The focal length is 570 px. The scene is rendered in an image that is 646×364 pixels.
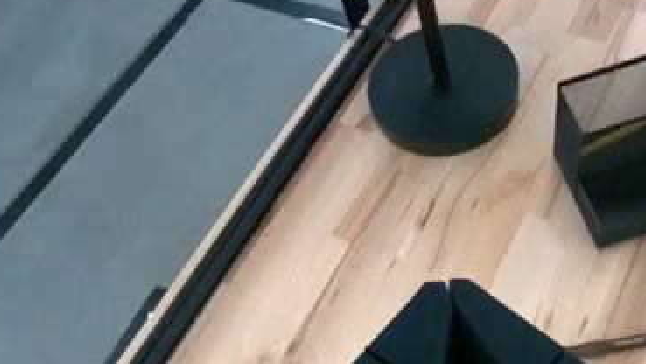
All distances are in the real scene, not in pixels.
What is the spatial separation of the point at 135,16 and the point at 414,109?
206.5 cm

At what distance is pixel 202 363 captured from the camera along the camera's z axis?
0.51 meters

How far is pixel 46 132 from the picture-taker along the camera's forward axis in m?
2.15

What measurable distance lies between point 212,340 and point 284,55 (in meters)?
1.60

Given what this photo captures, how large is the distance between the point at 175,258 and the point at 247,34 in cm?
87.9

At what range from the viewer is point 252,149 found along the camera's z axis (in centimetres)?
181.5

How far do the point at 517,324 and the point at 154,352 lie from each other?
489mm

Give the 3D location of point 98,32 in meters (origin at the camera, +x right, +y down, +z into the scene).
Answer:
(-0.864, -0.583, 2.380)

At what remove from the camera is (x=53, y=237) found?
1870 millimetres

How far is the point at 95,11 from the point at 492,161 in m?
2.31

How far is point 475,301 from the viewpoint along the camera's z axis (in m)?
0.09

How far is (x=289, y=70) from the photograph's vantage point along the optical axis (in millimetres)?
1956

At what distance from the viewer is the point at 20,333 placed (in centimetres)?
171.2

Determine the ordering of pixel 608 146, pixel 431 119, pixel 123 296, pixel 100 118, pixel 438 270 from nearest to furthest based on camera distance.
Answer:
pixel 608 146, pixel 438 270, pixel 431 119, pixel 123 296, pixel 100 118

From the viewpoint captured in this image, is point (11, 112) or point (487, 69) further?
point (11, 112)

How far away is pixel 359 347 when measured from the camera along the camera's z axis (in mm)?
471

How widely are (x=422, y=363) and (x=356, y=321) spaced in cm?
42.7

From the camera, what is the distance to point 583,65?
554 millimetres

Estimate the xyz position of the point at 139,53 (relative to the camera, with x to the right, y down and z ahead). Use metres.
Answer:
(-0.670, -0.475, 2.237)

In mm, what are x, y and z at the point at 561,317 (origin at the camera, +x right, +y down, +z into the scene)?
(192, 109, 430)

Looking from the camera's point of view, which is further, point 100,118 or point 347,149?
point 100,118

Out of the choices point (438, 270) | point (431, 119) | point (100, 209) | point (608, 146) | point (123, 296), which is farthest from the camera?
point (100, 209)
